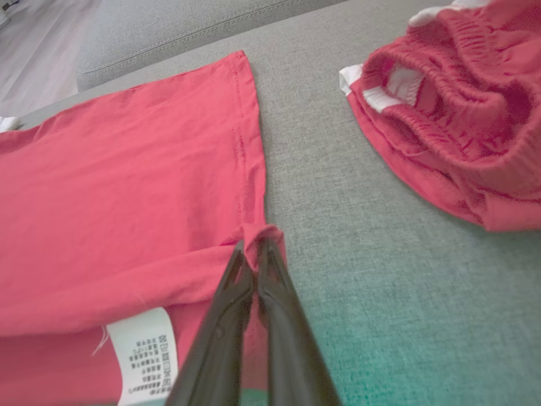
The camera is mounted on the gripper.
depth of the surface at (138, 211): 164 millimetres
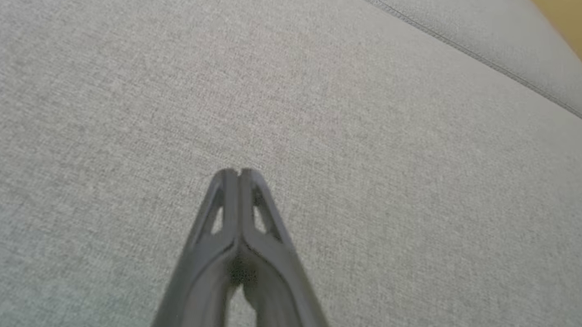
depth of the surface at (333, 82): 259 millimetres
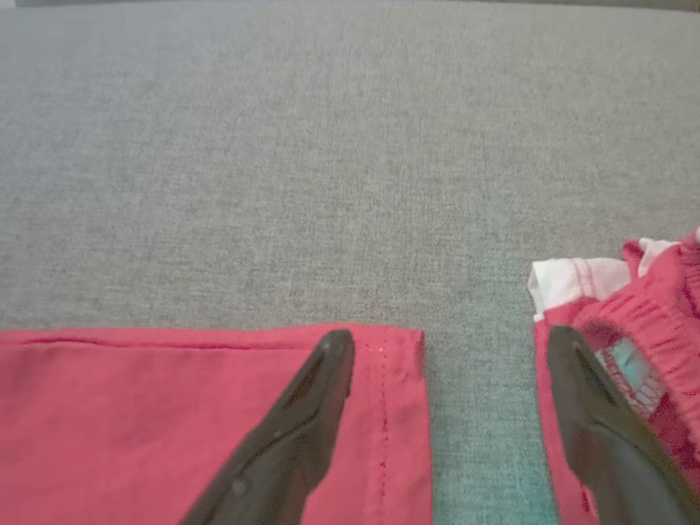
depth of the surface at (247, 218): 172 millimetres
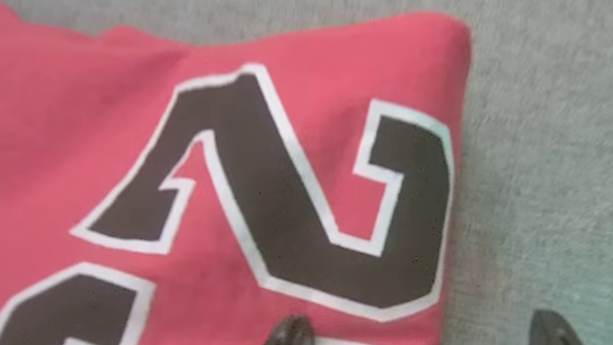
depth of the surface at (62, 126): 145 millimetres
